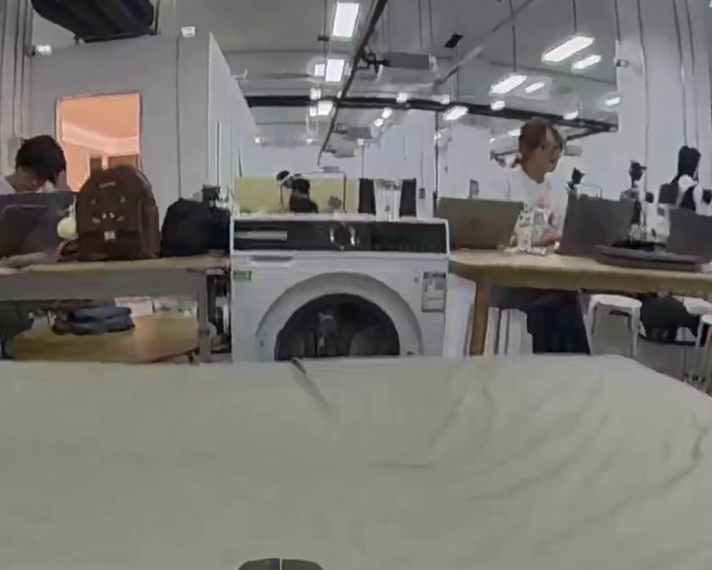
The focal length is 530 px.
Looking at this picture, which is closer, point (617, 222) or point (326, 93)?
point (617, 222)

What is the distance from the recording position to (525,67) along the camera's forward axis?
8.006 metres

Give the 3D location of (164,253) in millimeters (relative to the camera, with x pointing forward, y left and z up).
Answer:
(1410, 533, 95)

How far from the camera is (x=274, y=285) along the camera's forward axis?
1.345 m

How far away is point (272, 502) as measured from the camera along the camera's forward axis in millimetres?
470

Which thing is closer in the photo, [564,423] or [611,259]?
[564,423]

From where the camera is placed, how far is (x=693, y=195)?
3.527 metres

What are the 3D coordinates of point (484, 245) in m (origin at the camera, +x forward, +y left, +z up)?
(1.823, -0.451, 0.142)

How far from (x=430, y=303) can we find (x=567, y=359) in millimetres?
445

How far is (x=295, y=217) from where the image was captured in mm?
1344

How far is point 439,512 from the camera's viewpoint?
0.467 metres

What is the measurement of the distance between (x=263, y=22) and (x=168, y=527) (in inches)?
328.27

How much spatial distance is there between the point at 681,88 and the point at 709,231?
16.143ft

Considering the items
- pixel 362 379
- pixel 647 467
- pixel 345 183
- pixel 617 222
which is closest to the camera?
pixel 647 467

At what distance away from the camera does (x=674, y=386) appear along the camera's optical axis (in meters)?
0.885

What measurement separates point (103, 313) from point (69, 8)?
4.415 meters

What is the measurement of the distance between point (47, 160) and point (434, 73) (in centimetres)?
746.0

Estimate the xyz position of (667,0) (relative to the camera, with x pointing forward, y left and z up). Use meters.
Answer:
(5.369, -3.988, 3.587)

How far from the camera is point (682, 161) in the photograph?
12.133 ft

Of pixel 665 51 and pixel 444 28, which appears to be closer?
pixel 665 51

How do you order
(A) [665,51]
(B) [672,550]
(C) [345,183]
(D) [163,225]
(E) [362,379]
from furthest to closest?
1. (C) [345,183]
2. (A) [665,51]
3. (D) [163,225]
4. (E) [362,379]
5. (B) [672,550]

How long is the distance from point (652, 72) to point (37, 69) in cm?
737.7

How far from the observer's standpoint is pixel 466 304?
1481 mm
